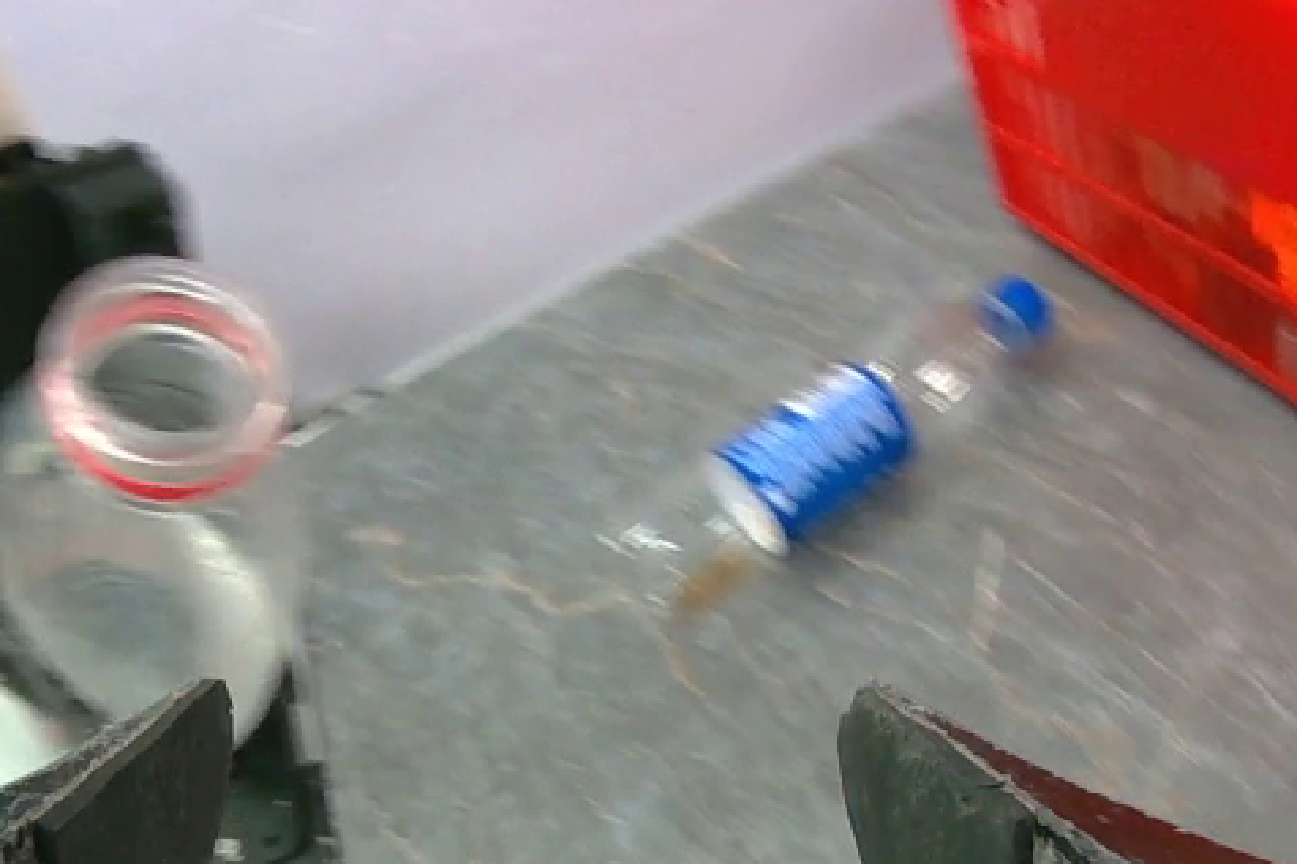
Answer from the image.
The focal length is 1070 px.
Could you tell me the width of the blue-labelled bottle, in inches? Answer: 2.1 in
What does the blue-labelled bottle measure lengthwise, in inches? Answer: 9.0 in
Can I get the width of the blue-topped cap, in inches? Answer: 1.4 in
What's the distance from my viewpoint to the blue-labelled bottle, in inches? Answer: 20.0 in
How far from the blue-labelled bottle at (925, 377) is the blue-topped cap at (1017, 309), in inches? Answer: 2.0 in
